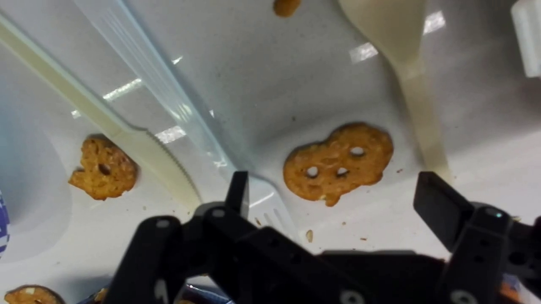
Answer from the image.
### The spot at (476, 157) — depth? Answer in meters. Leave out the unit.
0.170

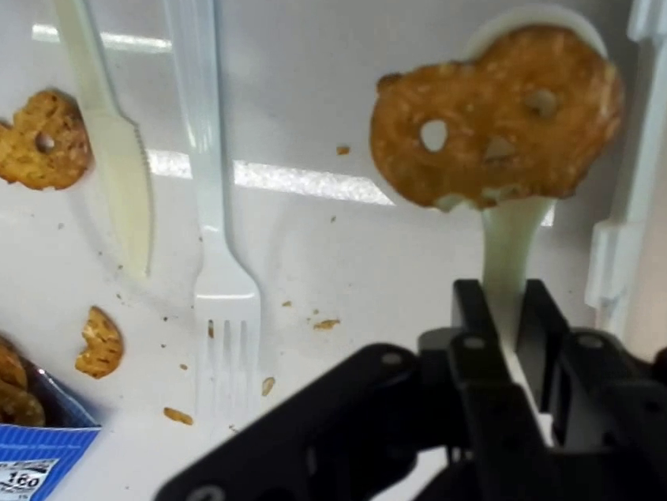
### The spot at (268, 174) — depth? Answer in meters. Leave out the unit.
0.218

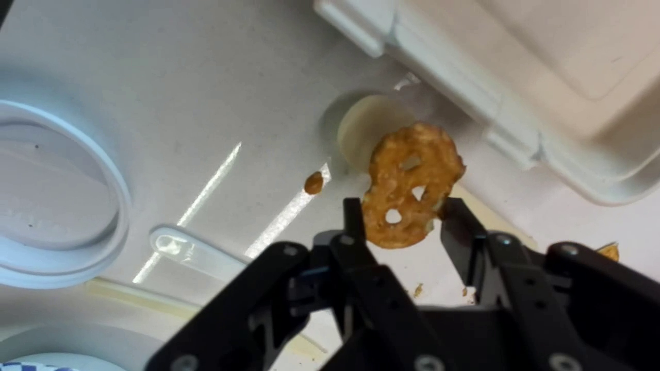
### The spot at (110, 174) — depth? Answer in meters. Leave out the unit.
0.172

